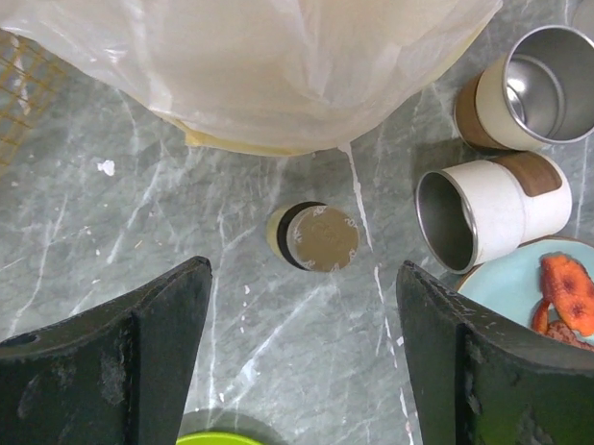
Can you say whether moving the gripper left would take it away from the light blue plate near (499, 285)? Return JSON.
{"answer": true}
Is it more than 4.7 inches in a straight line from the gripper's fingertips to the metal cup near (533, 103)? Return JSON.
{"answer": true}
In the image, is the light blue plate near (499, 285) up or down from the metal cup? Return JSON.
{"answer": "down"}
